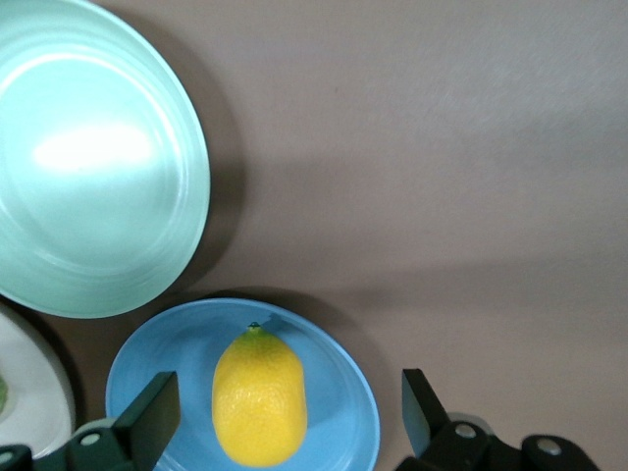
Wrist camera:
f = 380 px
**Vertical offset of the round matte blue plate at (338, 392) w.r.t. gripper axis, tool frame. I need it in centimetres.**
5.8 centimeters down

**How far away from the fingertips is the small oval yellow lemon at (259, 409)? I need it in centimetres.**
about 6.6 centimeters

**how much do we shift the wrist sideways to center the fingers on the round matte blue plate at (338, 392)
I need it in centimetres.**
2.6 centimeters to the right

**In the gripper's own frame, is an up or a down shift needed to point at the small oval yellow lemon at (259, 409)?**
down

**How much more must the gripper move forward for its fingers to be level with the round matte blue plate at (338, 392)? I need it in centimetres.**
about 9.0 centimeters

